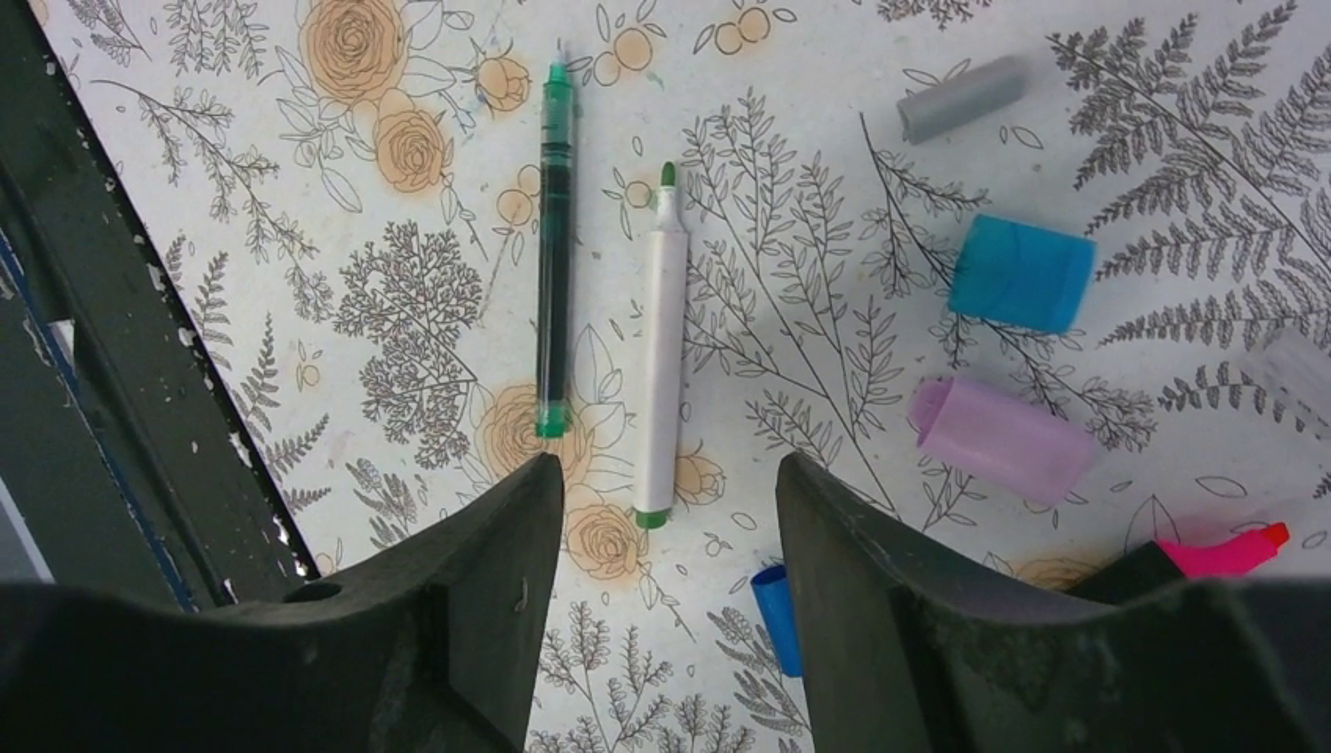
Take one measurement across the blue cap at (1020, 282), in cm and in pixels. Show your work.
Actual span ≈ 2.6 cm
Edges: (1011, 323), (1033, 226)
Span in pixels = √((1033 − 1011)² + (323 − 226)²) = 99 px
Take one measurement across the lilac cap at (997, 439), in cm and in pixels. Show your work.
Actual span ≈ 2.3 cm
Edges: (981, 477), (1016, 399)
Span in pixels = √((1016 − 981)² + (477 − 399)²) = 85 px
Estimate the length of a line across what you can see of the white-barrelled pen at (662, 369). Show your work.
Actual span ≈ 10.7 cm
Edges: (652, 528), (674, 179)
Span in pixels = √((674 − 652)² + (528 − 179)²) = 350 px
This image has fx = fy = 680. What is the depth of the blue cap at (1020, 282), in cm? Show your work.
Distance from the camera = focal length × actual span / span in pixels = 680 × 2.6 / 99 = 17.9 cm
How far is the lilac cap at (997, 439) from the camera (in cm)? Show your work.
Distance from the camera = focal length × actual span / span in pixels = 680 × 2.3 / 85 = 18.4 cm
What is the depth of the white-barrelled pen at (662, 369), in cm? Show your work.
Distance from the camera = focal length × actual span / span in pixels = 680 × 10.7 / 350 = 20.8 cm
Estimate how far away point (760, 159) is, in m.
0.201
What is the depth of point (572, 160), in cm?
21.4
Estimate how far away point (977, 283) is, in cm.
18.1
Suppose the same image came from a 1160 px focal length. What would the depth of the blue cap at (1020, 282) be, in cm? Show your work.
Distance from the camera = focal length × actual span / span in pixels = 1160 × 2.6 / 99 = 30.5 cm
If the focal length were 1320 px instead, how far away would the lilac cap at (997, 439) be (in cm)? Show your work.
Distance from the camera = focal length × actual span / span in pixels = 1320 × 2.3 / 85 = 35.7 cm
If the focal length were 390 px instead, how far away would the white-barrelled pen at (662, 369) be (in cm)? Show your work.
Distance from the camera = focal length × actual span / span in pixels = 390 × 10.7 / 350 = 11.9 cm
